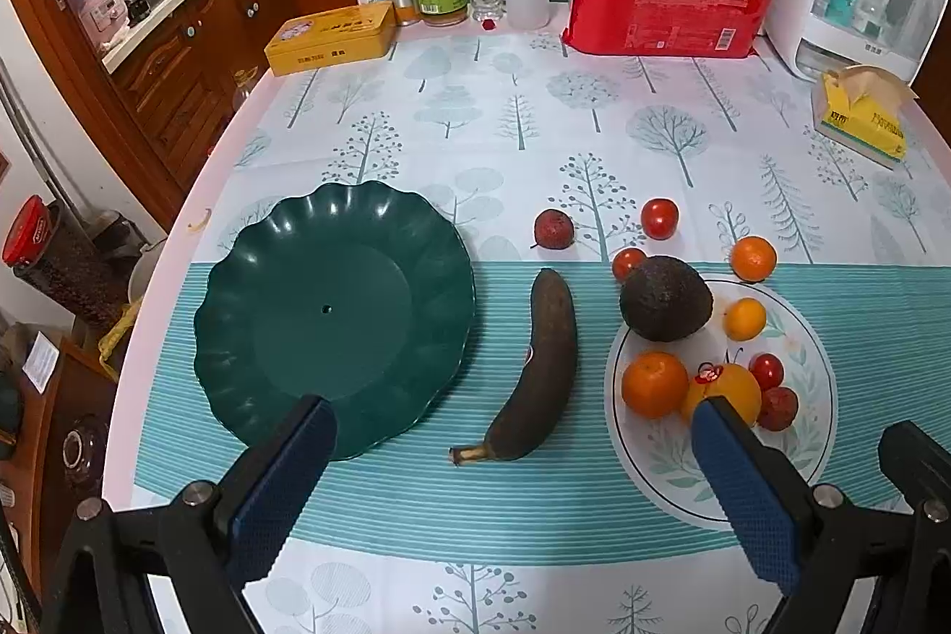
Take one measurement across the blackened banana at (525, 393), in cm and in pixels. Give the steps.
Physical span ≈ 12.3 cm
Edges: (492, 461), (573, 298)
Span in the image = √((573 − 492)² + (461 − 298)²) = 182 px
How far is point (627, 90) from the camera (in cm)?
47.2
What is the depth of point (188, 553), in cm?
4.9
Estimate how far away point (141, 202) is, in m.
0.947
